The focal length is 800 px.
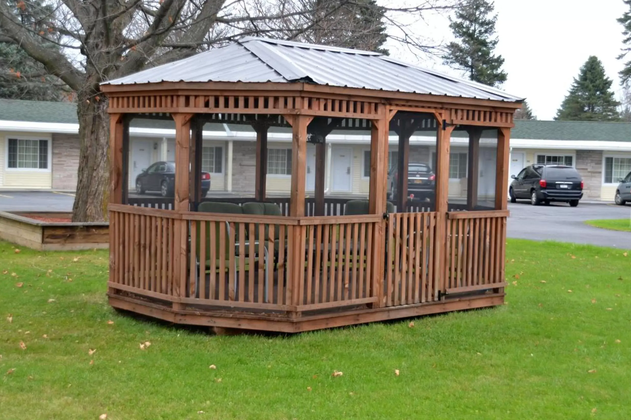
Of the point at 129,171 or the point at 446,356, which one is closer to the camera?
the point at 446,356

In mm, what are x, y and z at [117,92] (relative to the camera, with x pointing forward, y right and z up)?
(8470, -2092, 1247)

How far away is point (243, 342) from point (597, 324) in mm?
3960

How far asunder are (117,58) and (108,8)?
5.41 ft

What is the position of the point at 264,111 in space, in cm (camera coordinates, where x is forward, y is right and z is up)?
(755, -48, 93)

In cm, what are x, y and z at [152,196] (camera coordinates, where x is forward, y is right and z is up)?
(979, -200, 16)

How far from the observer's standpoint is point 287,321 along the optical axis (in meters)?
7.73

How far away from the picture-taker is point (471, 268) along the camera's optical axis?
30.5ft

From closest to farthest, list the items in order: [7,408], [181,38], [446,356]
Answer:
1. [7,408]
2. [446,356]
3. [181,38]

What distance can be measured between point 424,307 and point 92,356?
3612 mm

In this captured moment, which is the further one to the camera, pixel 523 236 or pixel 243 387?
pixel 523 236

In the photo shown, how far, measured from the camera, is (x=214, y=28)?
16.9m

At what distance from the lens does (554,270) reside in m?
12.6

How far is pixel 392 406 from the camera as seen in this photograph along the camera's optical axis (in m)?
5.85

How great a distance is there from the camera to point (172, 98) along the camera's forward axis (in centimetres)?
786

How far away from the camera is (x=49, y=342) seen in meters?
7.52

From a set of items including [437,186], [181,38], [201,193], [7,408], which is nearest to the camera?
[7,408]

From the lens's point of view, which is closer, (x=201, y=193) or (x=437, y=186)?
(x=437, y=186)

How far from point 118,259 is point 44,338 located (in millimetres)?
1335

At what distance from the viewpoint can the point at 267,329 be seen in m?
7.71

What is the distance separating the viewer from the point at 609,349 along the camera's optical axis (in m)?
7.71

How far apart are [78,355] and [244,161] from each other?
14.2ft

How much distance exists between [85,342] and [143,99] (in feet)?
8.23
